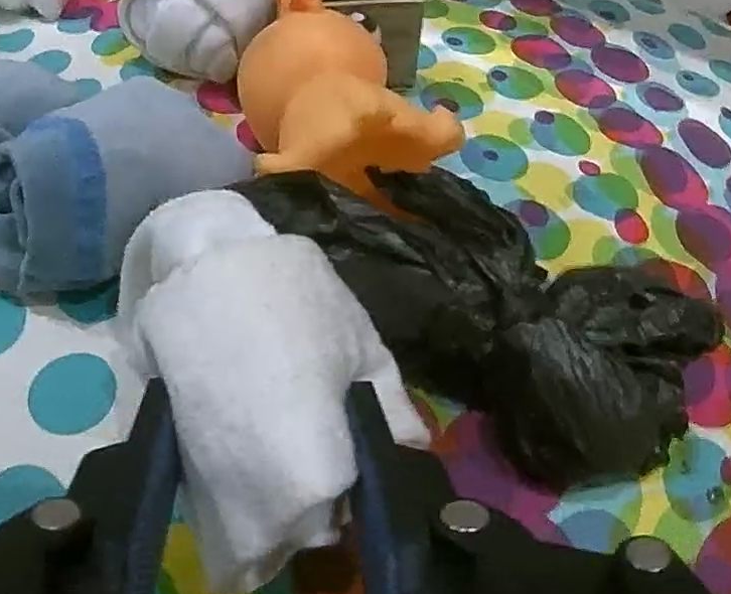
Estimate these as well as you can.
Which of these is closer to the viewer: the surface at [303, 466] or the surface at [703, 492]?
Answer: the surface at [303, 466]
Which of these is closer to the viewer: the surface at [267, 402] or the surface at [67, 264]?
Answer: the surface at [267, 402]
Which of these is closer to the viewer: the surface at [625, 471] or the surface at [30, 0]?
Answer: the surface at [625, 471]
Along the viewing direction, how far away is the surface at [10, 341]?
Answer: 15.3cm
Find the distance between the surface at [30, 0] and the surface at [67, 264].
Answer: 18.9cm
